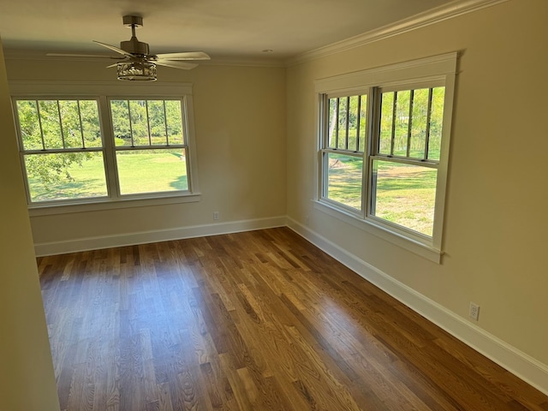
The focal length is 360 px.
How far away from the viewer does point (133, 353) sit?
2.71 m

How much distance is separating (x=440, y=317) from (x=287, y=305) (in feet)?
4.34

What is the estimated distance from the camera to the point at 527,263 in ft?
7.55

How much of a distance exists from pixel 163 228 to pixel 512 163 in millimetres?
4341

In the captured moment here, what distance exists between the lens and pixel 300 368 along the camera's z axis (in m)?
2.51

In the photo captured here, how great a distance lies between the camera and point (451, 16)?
102 inches

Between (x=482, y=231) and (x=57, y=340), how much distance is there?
3368 mm

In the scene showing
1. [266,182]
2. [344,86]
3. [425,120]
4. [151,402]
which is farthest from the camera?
[266,182]

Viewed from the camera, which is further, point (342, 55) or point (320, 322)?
point (342, 55)

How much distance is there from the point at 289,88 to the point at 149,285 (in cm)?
336

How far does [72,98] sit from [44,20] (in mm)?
1782

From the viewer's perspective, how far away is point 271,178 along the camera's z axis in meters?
5.66

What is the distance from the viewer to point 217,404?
2.21 meters

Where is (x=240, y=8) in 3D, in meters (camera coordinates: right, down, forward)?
(-0.24, -1.42, 2.57)

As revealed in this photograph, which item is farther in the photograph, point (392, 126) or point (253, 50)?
point (253, 50)

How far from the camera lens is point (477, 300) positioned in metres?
2.66

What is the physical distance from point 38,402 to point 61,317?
202 centimetres

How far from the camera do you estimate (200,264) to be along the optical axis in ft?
14.3

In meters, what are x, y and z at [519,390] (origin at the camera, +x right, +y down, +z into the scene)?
(1.56, 1.18, 2.27)

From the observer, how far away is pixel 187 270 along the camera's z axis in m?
4.20

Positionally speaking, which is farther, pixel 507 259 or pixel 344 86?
pixel 344 86

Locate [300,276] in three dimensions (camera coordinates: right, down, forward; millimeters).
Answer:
(293, 792, 4008)

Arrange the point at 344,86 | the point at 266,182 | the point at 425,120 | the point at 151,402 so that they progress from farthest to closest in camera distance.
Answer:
the point at 266,182, the point at 344,86, the point at 425,120, the point at 151,402
